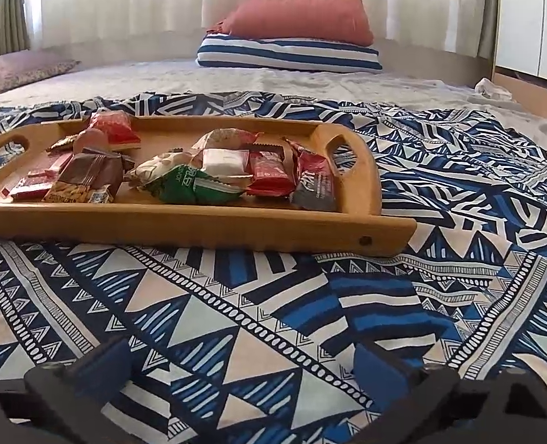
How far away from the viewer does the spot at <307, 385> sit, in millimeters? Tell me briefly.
The spot at <307, 385> has a depth from the camera of 140 mm.
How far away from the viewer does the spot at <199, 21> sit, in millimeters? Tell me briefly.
The spot at <199, 21> has a depth from the camera of 1536 mm.
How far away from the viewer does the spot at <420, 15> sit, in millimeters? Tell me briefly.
The spot at <420, 15> has a depth from the camera of 1491 mm.
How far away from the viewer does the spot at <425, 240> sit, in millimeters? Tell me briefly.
The spot at <425, 240> has a depth from the camera of 246 mm.
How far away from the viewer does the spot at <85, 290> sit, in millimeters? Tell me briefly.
The spot at <85, 290> has a depth from the camera of 184 mm.
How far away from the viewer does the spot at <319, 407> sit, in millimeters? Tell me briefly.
The spot at <319, 407> has a depth from the camera of 129 mm.
